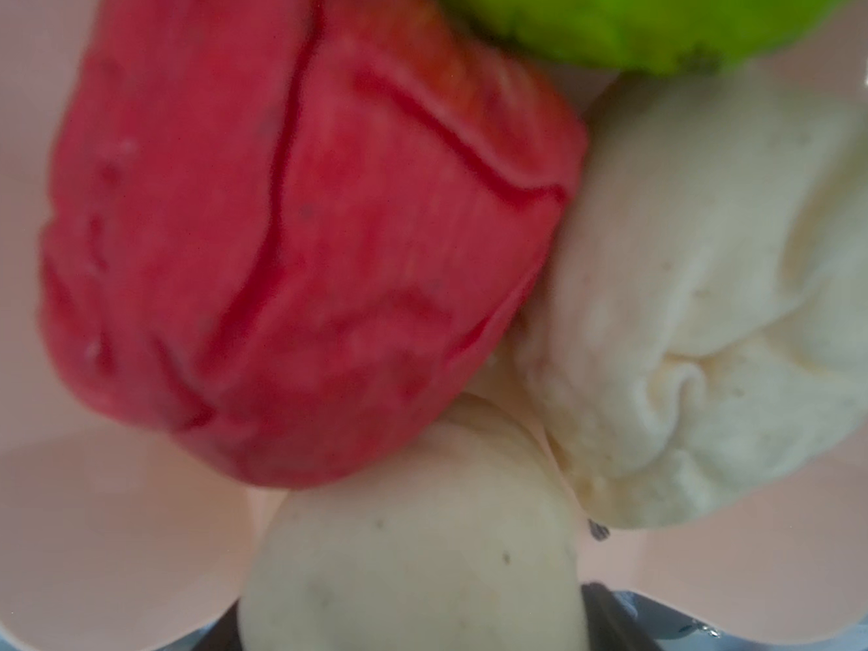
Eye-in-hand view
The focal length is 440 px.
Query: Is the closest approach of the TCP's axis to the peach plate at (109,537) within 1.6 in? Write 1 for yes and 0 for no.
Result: 0
